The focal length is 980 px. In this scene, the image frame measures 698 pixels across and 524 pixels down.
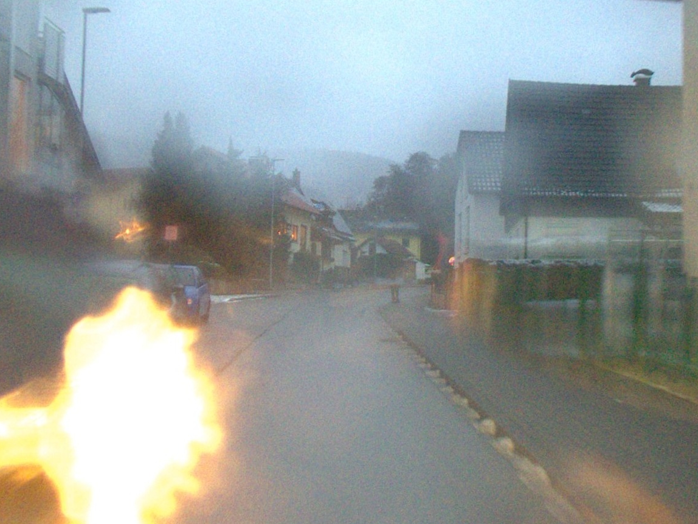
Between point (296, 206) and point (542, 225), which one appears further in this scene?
point (296, 206)

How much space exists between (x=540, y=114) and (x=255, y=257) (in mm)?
27264

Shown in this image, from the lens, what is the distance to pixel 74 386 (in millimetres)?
6992

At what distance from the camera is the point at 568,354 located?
609 inches

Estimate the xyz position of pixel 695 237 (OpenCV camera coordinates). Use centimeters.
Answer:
(576, -39, 1615)

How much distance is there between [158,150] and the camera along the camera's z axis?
2298 inches

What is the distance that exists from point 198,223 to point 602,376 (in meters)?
41.3

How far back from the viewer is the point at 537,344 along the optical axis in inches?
688

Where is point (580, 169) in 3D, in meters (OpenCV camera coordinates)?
(9.17, -3.49, 38.49)

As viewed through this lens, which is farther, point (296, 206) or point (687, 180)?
point (296, 206)

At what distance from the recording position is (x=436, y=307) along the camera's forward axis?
114 ft

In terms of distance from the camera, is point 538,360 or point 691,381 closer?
point 691,381

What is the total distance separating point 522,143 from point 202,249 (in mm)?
15360

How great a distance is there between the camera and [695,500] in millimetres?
5944

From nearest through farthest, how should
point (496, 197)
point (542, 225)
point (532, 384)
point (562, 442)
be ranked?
point (562, 442) → point (532, 384) → point (542, 225) → point (496, 197)

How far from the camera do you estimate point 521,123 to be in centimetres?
4062

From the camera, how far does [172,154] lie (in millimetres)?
55936

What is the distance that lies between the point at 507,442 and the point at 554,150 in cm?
3252

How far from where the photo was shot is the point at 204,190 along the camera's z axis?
5353cm

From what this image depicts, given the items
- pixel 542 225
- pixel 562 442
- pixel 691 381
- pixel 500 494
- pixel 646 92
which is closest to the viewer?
pixel 500 494

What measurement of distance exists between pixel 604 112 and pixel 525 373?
30.4 metres

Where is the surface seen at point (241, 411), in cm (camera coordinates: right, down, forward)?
(-109, 144, 1001)

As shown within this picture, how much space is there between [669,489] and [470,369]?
22.7ft
